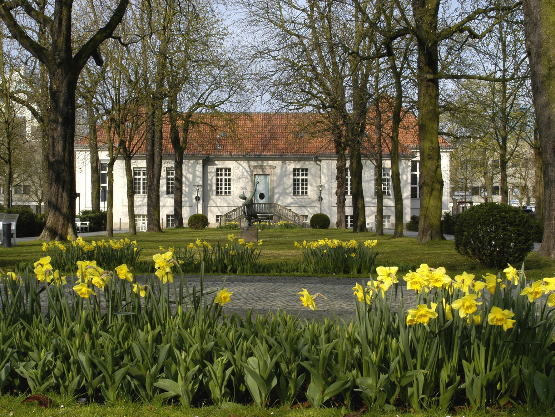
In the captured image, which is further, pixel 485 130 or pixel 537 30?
pixel 485 130

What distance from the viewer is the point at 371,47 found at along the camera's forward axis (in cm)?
2129

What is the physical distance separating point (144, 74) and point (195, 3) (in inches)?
120

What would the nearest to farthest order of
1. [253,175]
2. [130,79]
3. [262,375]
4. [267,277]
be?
[262,375] → [267,277] → [130,79] → [253,175]

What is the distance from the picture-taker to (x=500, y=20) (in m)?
11.9

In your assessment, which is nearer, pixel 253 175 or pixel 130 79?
pixel 130 79

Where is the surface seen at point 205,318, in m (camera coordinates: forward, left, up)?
(3.16, 0.45, -0.69)

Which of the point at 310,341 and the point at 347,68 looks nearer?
the point at 310,341

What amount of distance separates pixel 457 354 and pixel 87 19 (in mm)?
20379

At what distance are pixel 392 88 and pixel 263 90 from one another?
4.79m

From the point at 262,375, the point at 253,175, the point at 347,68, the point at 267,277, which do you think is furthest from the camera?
the point at 253,175

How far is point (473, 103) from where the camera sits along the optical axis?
20.7 meters

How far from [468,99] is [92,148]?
22406 mm

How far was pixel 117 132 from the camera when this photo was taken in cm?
1836

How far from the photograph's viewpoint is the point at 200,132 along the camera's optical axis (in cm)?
2586

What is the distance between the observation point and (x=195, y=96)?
886 inches

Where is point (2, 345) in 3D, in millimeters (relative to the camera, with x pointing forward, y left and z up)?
(2970, 1641, -818)

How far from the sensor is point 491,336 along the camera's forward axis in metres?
2.72

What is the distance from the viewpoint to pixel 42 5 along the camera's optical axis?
14.6m

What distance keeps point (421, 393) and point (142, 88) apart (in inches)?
686

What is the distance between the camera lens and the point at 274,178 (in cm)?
3707

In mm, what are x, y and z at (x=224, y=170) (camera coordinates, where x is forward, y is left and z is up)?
(37383, 3969, 2851)

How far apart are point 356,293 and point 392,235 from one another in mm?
17133
